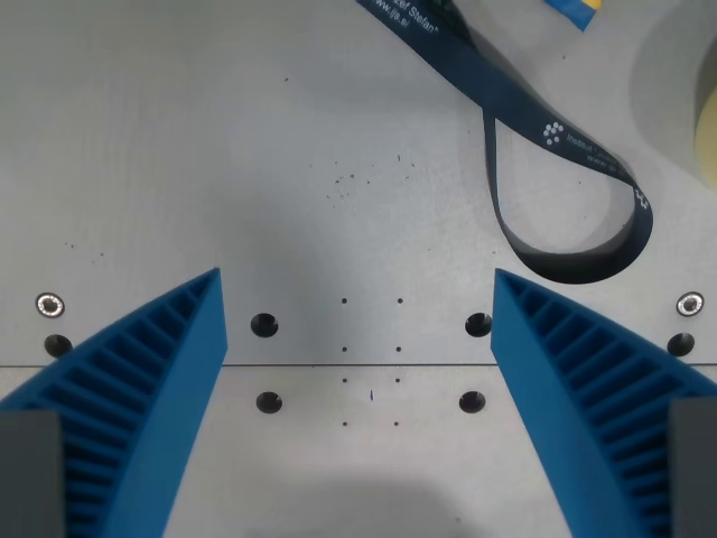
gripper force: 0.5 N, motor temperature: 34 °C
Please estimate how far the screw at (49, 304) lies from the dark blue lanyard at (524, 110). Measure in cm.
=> Around 31.4 centimeters.
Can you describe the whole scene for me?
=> Two blue ribbed gripper fingers reach in over a grey surface with a dark seam and several round holes. A dark strap with white printing curls across the upper right, and a pale yellow object and a small blue and yellow item are partly visible at the edges. Small dark specks are scattered on the surface.
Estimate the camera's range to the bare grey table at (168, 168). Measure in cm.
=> Around 39.8 centimeters.
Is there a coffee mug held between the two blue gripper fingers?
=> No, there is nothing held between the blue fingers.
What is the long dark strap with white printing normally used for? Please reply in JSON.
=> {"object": "lanyard", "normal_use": "worn around the neck to hold a badge, card or keys"}
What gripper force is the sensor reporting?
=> 0.5 N
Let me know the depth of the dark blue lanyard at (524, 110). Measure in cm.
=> Around 37.1 centimeters.
